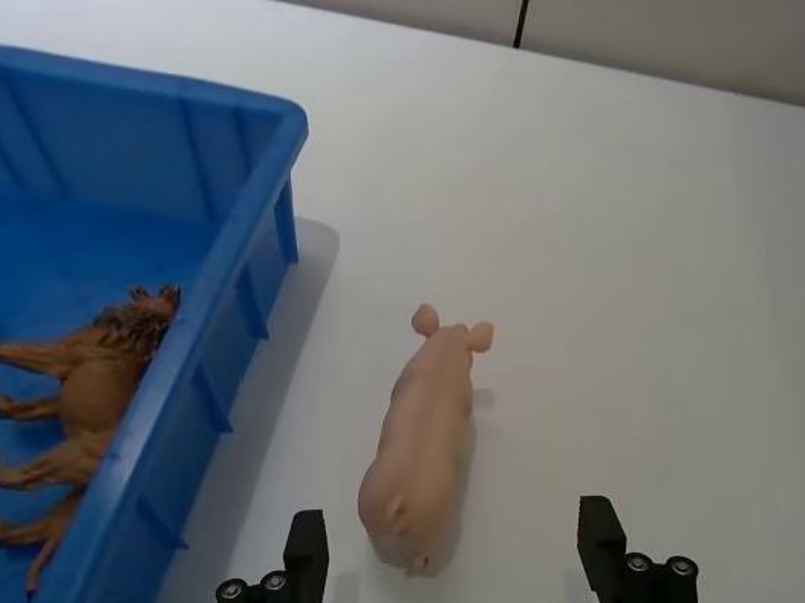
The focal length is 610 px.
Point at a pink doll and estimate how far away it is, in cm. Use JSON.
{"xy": [421, 438], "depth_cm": 19.0}
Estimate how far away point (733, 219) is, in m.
0.34
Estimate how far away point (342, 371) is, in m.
0.26
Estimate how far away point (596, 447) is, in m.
0.25
